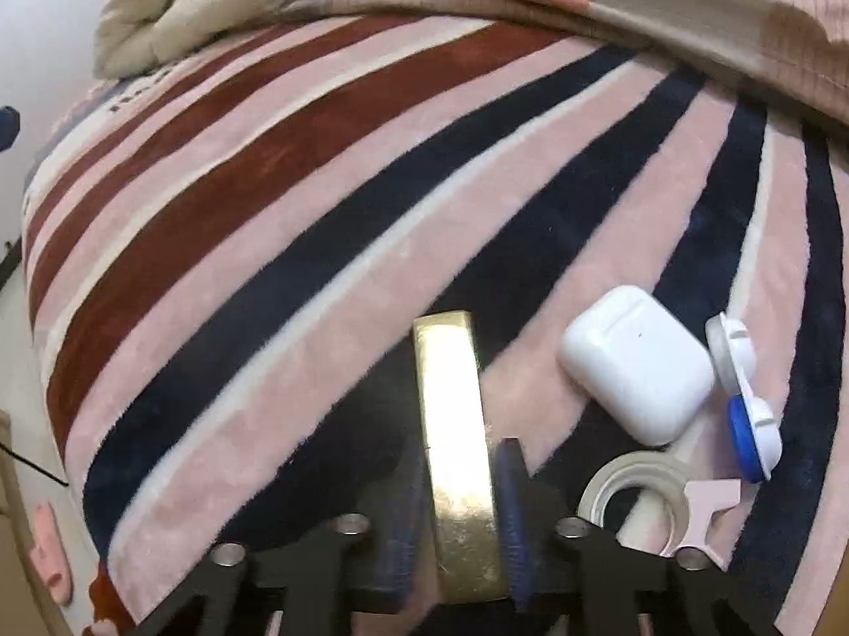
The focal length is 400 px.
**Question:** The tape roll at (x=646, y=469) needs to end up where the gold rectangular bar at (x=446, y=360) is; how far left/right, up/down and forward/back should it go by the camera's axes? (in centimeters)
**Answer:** 6.1 to the left, 3.4 up, 1.0 forward

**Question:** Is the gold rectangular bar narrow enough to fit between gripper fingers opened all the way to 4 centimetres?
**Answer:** Yes.

